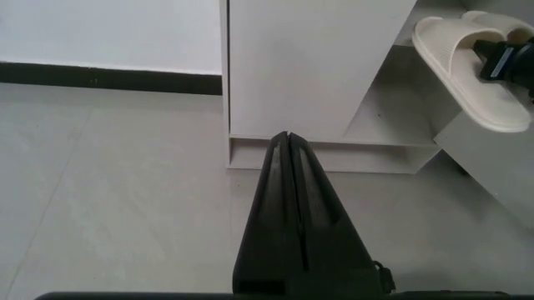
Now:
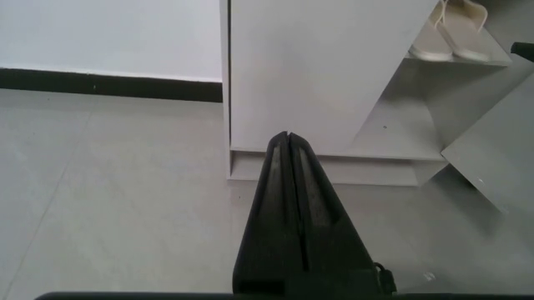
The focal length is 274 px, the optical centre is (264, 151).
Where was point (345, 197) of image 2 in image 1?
[341, 185]
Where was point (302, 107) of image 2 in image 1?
[298, 93]
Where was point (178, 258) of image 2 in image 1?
[180, 244]
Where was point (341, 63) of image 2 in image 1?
[335, 49]
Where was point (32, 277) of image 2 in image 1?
[39, 263]
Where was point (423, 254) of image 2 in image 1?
[417, 237]
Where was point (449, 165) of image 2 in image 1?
[441, 151]
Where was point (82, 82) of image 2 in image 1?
[83, 77]
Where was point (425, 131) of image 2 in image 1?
[418, 118]
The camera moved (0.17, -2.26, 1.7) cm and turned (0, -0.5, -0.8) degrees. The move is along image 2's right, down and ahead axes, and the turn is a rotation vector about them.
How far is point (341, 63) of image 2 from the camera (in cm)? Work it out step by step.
In image 1: (335, 49)
Lens distortion: small
Corrected for the turn = (335, 49) rotated by (0, 0.5, 0.8) degrees = (339, 50)
Disparity in y = 50 - 63 = -13 px
Pixels from centre = 50 - 151 = -101 px
Depth = (focal length * move down - pixels from centre * move ahead) / disparity = (274 * (-2.26) - (-101) * 1.7) / (-13) = (-619.24 - (-171.7)) / (-13) = -447.54 / (-13) = 34.4 cm
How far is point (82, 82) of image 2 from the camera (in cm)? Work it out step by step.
In image 1: (83, 77)
Lens distortion: small
Corrected for the turn = (83, 77) rotated by (0, 0.5, 0.8) degrees = (87, 75)
Disparity in y = 75 - 82 = -7 px, too small to triangulate
Depth: about 60.9 cm
